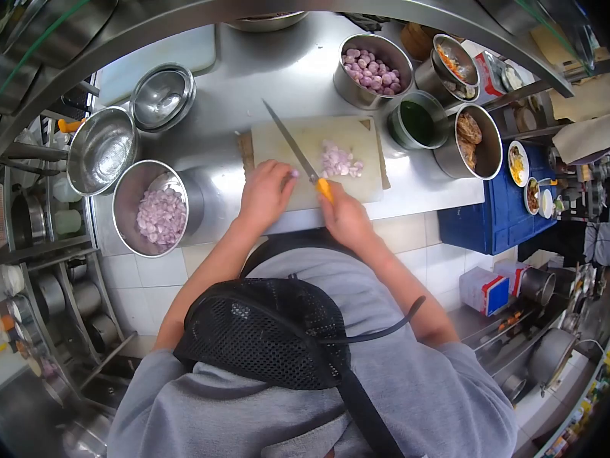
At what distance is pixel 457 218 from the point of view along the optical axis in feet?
3.974

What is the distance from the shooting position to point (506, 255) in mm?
1565

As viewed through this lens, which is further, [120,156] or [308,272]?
[120,156]

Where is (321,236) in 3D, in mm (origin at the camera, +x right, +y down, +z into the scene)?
(42, 21, 618)

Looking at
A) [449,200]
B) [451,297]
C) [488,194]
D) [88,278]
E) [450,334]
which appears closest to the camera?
[450,334]

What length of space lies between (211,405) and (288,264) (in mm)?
254

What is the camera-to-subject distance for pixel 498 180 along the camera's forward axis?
910 millimetres

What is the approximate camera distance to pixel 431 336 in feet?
1.128

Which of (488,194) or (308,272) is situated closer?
(308,272)

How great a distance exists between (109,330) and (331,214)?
1.632 meters

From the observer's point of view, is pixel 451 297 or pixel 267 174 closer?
pixel 267 174

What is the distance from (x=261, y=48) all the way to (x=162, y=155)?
1.250ft

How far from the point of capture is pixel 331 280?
1.102 feet

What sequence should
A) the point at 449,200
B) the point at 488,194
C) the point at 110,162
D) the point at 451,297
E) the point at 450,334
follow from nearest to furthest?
1. the point at 450,334
2. the point at 110,162
3. the point at 449,200
4. the point at 488,194
5. the point at 451,297

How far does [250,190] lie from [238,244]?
0.349ft

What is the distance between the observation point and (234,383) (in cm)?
17.5

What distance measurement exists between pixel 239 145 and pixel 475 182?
2.239 ft

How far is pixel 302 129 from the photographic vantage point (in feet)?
1.636

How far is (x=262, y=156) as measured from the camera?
1.630 feet

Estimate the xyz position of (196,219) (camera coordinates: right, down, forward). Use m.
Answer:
(-0.257, -0.022, 0.520)

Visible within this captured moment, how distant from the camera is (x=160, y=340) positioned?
284 millimetres

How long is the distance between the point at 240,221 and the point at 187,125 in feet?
0.993

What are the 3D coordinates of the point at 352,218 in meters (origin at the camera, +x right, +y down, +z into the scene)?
(0.088, -0.018, 0.432)
